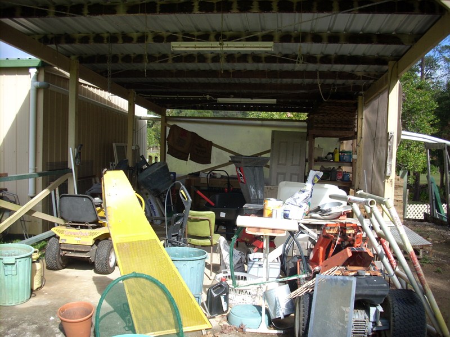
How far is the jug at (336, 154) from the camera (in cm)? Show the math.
Edges: (336, 147), (336, 162)
Physical size ~ 27.4 cm
Apparent size = 162 - 147 = 15 px
Focal length ~ 480 px
Depth = focal length * physical size / apparent size = 480 * 27.4 / 15 = 876.8 cm
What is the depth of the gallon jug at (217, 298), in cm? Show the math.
Edges: (218, 282), (217, 315)
Physical size ~ 32.1 cm
Apparent size = sqrt((218 - 217)**2 + (315 - 282)**2) = 33 px
Depth = focal length * physical size / apparent size = 480 * 32.1 / 33 = 466.9 cm
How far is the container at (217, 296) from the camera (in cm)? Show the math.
Edges: (218, 281), (217, 315)
Physical size ~ 32.1 cm
Apparent size = sqrt((218 - 217)**2 + (315 - 281)**2) = 34 px
Depth = focal length * physical size / apparent size = 480 * 32.1 / 34 = 453.2 cm
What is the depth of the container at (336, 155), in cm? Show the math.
Edges: (336, 147), (336, 161)
Physical size ~ 27.3 cm
Apparent size = 161 - 147 = 14 px
Depth = focal length * physical size / apparent size = 480 * 27.3 / 14 = 936.0 cm
